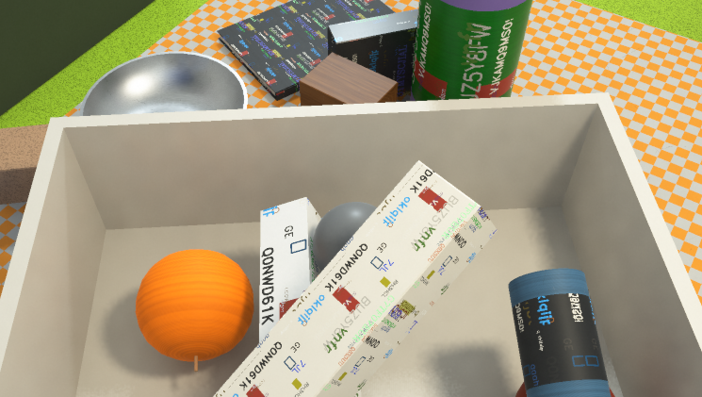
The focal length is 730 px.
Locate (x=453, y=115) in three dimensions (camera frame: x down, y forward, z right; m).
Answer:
(-0.060, 0.522, 0.074)

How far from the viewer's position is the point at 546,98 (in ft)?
1.726

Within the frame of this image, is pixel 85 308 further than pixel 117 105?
No

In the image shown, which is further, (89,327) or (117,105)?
(117,105)

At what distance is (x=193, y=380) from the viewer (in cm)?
51.0

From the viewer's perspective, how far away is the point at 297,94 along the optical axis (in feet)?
2.311

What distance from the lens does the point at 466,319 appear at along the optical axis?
543 mm

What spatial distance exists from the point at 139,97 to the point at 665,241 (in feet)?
1.563

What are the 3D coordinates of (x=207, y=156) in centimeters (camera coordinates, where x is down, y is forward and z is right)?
(-3.1, 53.6, -10.6)

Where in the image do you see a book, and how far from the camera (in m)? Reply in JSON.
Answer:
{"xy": [297, 34], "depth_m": 0.748}

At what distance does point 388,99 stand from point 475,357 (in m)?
0.223

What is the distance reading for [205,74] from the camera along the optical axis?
69.1 centimetres

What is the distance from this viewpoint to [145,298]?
47.4 centimetres

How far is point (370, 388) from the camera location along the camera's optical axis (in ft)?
1.664

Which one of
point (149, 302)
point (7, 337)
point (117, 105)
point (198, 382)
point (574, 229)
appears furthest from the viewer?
point (117, 105)

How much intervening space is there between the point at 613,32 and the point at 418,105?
0.354m

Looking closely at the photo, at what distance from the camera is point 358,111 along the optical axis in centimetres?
51.6

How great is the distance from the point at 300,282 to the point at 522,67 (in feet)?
1.273
